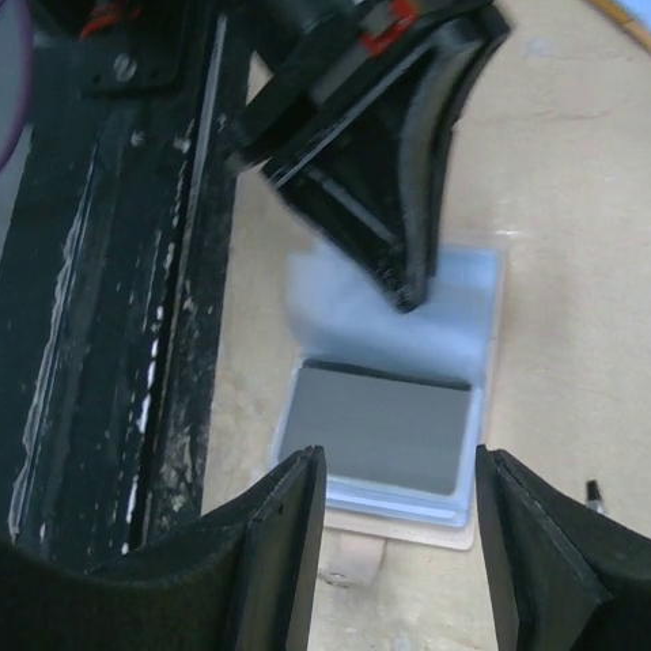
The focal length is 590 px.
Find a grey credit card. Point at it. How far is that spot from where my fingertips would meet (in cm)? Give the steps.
Where the fingertips would meet: at (401, 437), depth ~ 14.8 cm
Grey credit card: at (383, 419), depth ~ 29.4 cm
Forward = object depth - fingertip depth = 29.4 - 14.8 = 14.6 cm
Right of the fingertips ~ -1.1 cm
Down from the fingertips ~ 1.7 cm
Straight-line distance = sqrt(forward**2 + right**2 + down**2) = sqrt(14.6**2 + (-1.1)**2 + 1.7**2) = 14.7 cm
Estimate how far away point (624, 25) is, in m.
0.340
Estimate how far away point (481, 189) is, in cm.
32.7
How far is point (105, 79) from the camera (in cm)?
37.9
